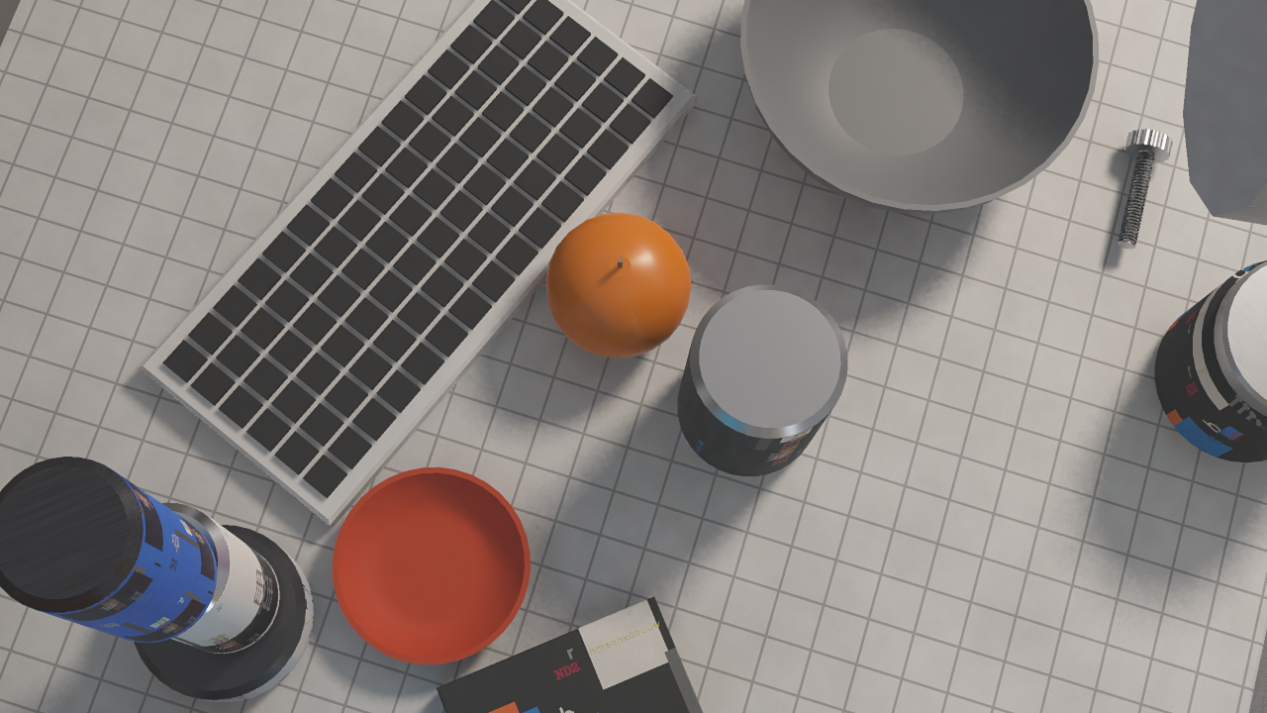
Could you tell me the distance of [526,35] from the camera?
36.92 inches

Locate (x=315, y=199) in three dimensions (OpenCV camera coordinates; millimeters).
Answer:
(-168, -83, 911)

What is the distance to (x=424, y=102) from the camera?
36.47 inches

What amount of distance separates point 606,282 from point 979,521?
233 mm

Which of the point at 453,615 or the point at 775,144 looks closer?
the point at 453,615

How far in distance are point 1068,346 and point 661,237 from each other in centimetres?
23.1

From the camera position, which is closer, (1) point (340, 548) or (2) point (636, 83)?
(1) point (340, 548)

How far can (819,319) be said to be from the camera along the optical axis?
808 millimetres

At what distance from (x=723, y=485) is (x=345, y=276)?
22.5cm

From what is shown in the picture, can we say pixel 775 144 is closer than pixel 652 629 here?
No

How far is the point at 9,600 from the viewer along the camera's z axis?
873mm

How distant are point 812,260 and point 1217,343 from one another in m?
0.213

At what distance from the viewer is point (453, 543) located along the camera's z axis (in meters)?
0.883

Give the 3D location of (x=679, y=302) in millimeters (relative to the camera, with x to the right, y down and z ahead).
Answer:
(23, -27, 869)

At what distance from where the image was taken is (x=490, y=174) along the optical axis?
91.8 centimetres

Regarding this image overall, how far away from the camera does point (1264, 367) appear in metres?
0.823

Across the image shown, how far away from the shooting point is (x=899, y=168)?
93.7 cm
